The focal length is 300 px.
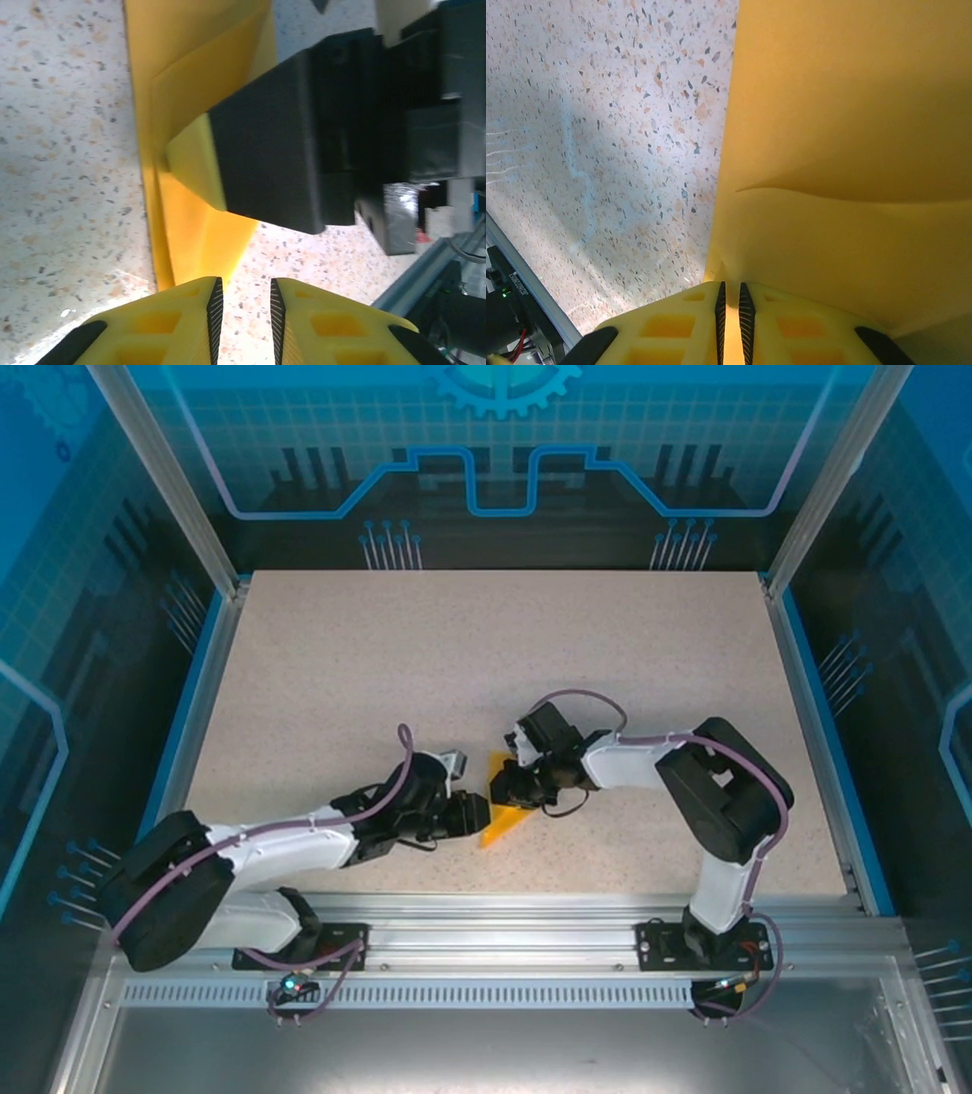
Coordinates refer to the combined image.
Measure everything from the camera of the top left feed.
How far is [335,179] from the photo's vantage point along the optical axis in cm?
9.8

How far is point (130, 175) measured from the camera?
0.409 feet

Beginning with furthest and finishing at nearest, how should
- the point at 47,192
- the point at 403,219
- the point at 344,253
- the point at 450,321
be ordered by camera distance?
the point at 450,321 > the point at 344,253 > the point at 47,192 > the point at 403,219

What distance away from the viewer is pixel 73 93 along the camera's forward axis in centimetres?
11.1

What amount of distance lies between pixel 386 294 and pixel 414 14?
0.899ft

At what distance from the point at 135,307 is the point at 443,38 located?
0.09 metres

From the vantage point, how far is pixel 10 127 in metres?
0.10

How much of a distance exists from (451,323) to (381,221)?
339mm

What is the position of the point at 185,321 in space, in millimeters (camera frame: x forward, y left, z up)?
(63, 12, -30)

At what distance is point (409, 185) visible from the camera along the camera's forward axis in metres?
0.08

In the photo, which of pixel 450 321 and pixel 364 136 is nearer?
pixel 364 136

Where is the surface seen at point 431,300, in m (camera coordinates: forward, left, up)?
(0.341, -0.220, -0.138)

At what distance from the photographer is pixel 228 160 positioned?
100 millimetres

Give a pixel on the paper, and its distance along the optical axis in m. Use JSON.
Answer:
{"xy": [194, 228], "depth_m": 0.144}

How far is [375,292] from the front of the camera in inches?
10.66

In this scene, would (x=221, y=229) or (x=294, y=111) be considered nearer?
(x=294, y=111)

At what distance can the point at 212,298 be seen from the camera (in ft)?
0.24

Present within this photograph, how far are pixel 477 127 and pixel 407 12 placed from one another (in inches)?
1.66
